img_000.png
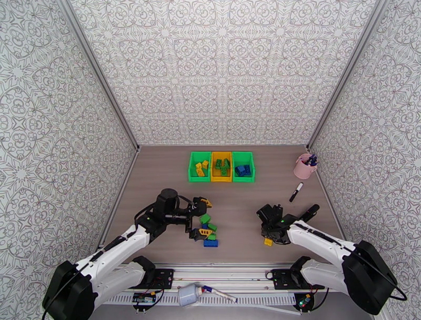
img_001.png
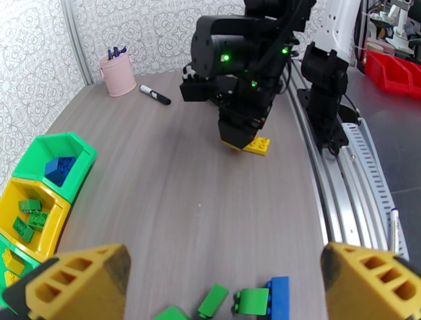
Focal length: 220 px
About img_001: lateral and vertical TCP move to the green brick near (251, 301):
Right 3.1 centimetres; down 14.1 centimetres
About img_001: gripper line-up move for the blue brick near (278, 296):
Right 5.8 centimetres; down 13.4 centimetres
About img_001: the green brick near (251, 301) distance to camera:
18.9 centimetres
